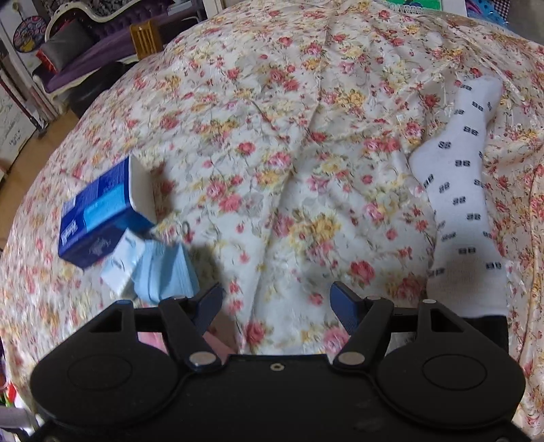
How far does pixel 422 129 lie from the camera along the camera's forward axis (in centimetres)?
30.1

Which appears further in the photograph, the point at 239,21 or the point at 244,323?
the point at 239,21

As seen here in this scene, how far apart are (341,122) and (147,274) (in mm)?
314

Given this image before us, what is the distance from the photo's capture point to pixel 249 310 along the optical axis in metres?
0.227

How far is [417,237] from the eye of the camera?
0.247m

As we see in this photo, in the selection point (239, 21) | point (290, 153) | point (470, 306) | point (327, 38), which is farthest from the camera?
point (239, 21)

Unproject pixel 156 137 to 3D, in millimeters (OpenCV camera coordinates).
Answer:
(-207, -148, 377)

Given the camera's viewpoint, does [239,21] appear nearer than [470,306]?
No

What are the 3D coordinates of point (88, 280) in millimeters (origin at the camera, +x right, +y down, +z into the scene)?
(-272, 79, 282)

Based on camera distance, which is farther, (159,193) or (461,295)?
(159,193)

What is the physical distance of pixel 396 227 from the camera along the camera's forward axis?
25.3 cm

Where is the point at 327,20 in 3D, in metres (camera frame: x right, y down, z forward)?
(0.096, -0.398, 0.370)

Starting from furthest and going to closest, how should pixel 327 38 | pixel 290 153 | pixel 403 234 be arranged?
pixel 327 38
pixel 290 153
pixel 403 234

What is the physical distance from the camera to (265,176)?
0.294 m

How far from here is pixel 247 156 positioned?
0.316 meters

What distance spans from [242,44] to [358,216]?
37.3 cm

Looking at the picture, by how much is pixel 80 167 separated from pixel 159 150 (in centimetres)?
21.4

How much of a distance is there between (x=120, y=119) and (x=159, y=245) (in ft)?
1.205

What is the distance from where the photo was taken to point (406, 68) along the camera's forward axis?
0.305 m

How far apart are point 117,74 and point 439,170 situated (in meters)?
1.402

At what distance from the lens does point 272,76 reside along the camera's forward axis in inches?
15.01

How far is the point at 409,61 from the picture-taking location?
0.301 m

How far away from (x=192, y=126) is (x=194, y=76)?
0.437 ft
